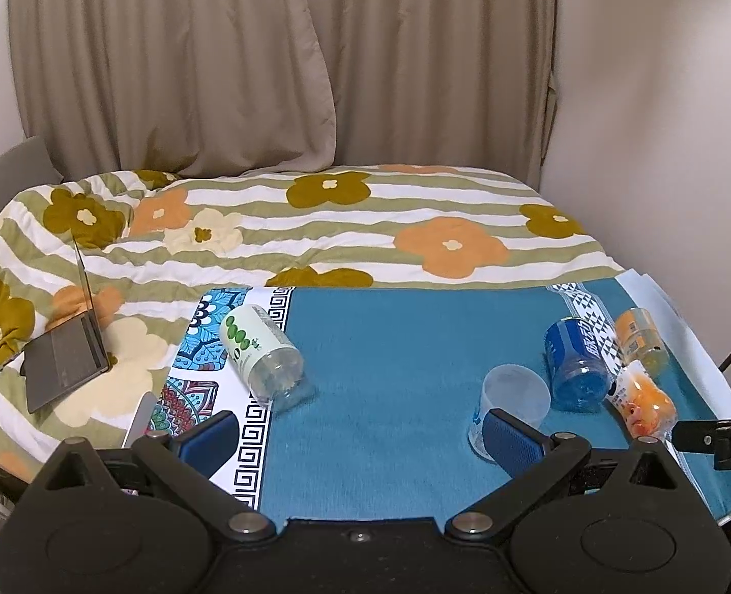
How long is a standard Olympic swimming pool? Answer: 50 metres
Say the depth of pixel (x=431, y=191). A rough figure will do. Answer: Approximately 1171 mm.
How far away does pixel (x=339, y=198) sit from the point where this was shot? A rough figure will do. Answer: Somewhere near 1122 mm.
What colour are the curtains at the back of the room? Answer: The curtains are brownish beige.
Could you check which is nearer to the camera, pixel (x=216, y=307) or the flowered quilt seen at (x=318, y=229)? Answer: pixel (x=216, y=307)
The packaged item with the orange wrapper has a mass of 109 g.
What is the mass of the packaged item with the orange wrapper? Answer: 109 g
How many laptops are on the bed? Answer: There is one laptop on the bed.
As seen in the photo, which lies farther from the camera: the laptop seen at (x=65, y=351) or pixel (x=144, y=269)? Answer: Pixel (x=144, y=269) is deeper.
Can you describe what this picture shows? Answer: A robot gripper faces a cloth-covered surface holding several containers and a snack packet, with a flower-patterned bed and closed curtains behind it.
